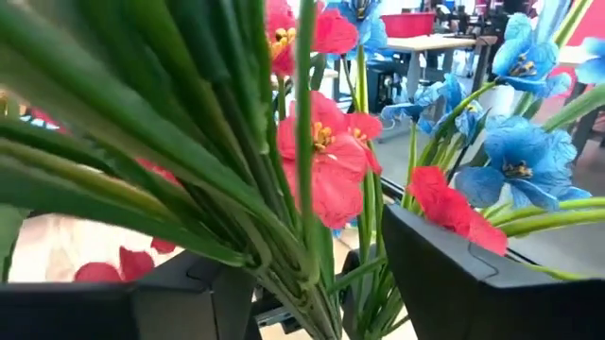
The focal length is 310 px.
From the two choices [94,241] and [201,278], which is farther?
[94,241]

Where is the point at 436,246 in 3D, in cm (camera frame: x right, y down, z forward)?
(3.3, 1.9, 7.5)

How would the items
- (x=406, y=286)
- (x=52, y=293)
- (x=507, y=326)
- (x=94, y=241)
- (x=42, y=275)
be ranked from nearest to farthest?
(x=52, y=293) → (x=507, y=326) → (x=406, y=286) → (x=42, y=275) → (x=94, y=241)

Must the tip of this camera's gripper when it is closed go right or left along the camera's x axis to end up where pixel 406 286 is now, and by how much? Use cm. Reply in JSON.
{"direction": "right", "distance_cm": 2.1}

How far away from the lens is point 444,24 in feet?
10.13

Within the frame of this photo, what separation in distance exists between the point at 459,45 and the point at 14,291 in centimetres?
306.4

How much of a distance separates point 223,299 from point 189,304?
1.6cm

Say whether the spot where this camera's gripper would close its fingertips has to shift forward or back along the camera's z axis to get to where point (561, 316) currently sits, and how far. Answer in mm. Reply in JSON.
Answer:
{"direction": "back", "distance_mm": 65}

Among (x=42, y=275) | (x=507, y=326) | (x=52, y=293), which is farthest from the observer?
(x=42, y=275)

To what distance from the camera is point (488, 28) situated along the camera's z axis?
3.00 metres

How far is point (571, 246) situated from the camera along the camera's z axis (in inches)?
62.09

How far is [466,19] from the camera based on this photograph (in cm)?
302.0

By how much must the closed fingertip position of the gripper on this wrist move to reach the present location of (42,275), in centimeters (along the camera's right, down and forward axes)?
(-34.2, 12.0, 28.0)

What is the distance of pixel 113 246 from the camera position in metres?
0.43

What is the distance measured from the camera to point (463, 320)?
2.58 inches

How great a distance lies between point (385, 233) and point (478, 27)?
3.63 m

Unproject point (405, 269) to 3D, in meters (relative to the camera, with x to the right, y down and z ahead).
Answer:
(0.031, 0.031, 0.091)

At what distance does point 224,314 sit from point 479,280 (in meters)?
0.05

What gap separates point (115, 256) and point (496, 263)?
0.47 metres

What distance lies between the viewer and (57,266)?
0.40 m

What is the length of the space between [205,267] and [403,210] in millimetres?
65

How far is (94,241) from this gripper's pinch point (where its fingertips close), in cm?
46.9

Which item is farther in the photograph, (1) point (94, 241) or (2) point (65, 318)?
(1) point (94, 241)

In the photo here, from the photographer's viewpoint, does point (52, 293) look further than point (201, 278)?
No

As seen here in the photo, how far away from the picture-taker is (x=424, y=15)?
9.136ft

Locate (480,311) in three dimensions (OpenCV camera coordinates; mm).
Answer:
(36, 29, 60)

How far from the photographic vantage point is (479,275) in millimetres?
61
